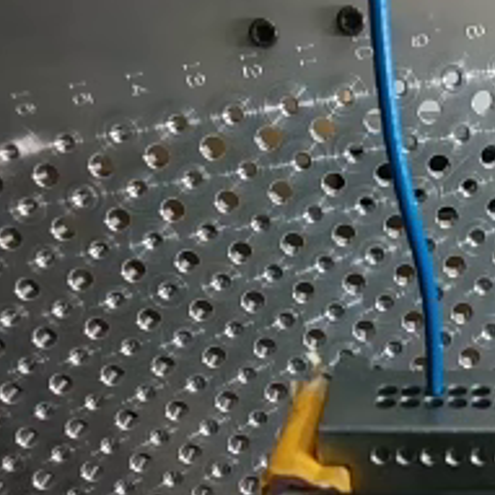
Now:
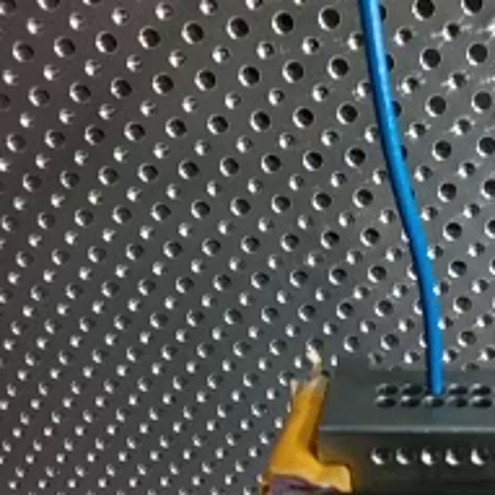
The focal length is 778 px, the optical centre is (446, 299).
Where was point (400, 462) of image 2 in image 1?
moved
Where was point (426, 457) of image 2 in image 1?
moved
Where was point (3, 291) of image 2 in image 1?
out of view
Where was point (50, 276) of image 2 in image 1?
out of view
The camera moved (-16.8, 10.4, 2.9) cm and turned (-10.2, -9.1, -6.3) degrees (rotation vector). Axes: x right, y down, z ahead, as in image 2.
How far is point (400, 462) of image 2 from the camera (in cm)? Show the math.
Match in image 1: it moved, so can't triangulate
Estimated depth ≈ 12.1 cm
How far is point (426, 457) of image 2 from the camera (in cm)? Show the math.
Match in image 1: it moved, so can't triangulate
Estimated depth ≈ 12.0 cm
